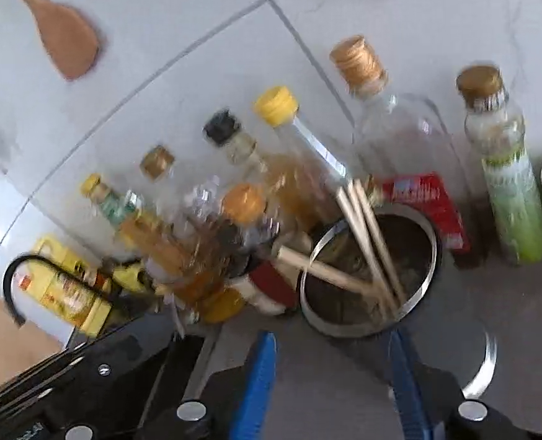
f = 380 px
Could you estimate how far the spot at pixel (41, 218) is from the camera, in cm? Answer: About 80.5cm.
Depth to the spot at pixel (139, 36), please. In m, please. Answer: Somewhere near 0.339m.
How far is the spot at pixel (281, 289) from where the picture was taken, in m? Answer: Roughly 0.443m.
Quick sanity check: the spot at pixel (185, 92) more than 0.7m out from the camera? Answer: No.
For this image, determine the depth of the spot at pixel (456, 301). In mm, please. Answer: 222mm, roughly.
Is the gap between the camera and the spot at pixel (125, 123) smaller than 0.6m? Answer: Yes.
